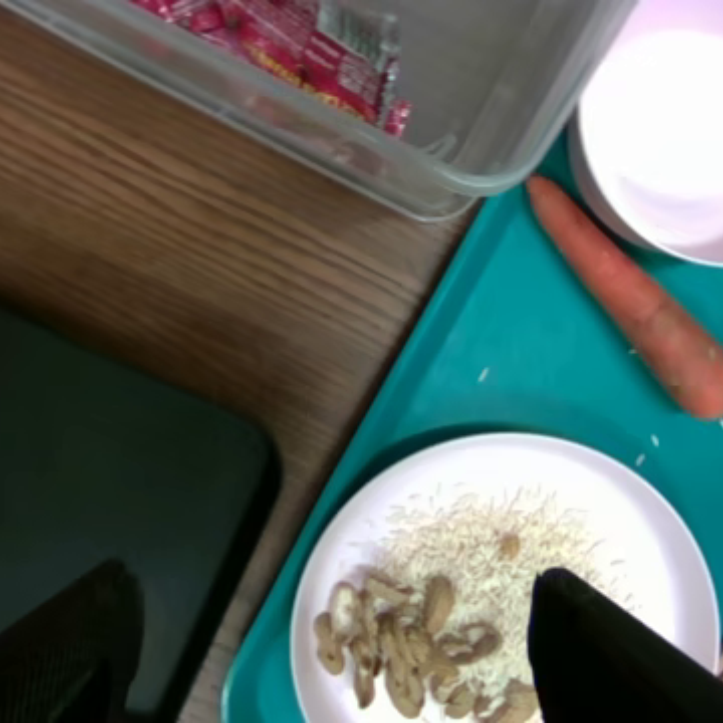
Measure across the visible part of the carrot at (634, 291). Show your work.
Physical span: about 2.2 cm
Opposite edges: (609, 314), (649, 278)
Span in the image = sqrt((649 - 609)^2 + (314 - 278)^2) = 54 px
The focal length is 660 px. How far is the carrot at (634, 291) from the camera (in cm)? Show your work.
Depth = focal length * physical span / span in the image = 660 * 2.2 / 54 = 26.9 cm
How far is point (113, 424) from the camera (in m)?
0.292
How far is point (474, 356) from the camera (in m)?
0.293
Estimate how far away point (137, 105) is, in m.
0.289
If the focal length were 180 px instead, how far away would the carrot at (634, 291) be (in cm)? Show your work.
Depth = focal length * physical span / span in the image = 180 * 2.2 / 54 = 7.3 cm
